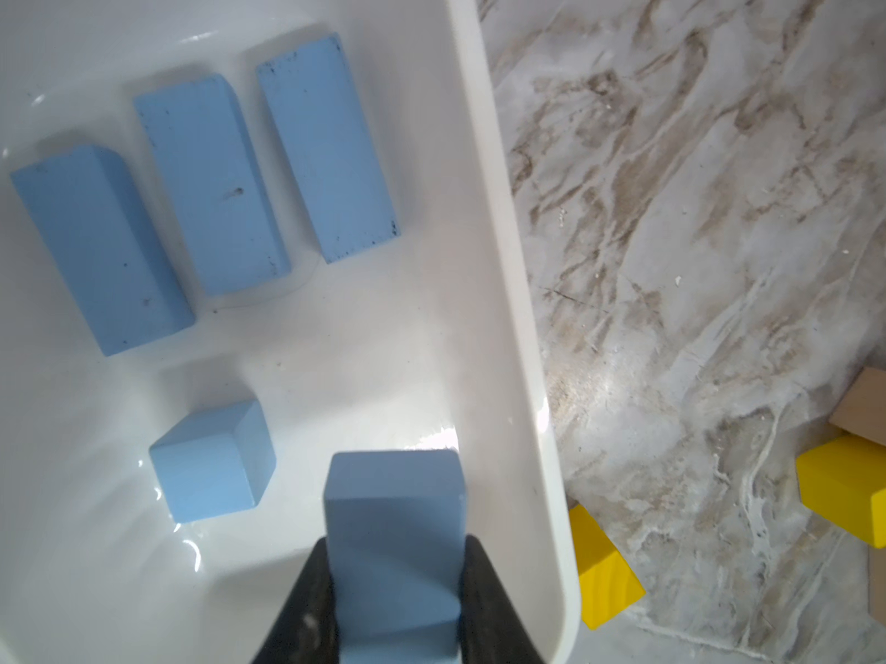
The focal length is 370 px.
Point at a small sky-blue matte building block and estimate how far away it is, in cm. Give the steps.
Pixel: (215, 457)
Edge pixels: (201, 411), (227, 513)
Apparent size = √((227 - 201)² + (513 - 411)²) = 105 px
Actual size ≈ 3.7 cm
Distance from the camera = focal length · actual size / apparent size = 370 · 3.7 / 105 = 13.0 cm
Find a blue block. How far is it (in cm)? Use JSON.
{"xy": [78, 192], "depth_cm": 11.8}
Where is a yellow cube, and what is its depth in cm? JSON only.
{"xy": [610, 586], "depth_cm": 15.9}
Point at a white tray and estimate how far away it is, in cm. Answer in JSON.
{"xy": [381, 349], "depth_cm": 15.2}
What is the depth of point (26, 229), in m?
0.132
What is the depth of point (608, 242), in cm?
15.3
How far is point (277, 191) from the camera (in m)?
0.136
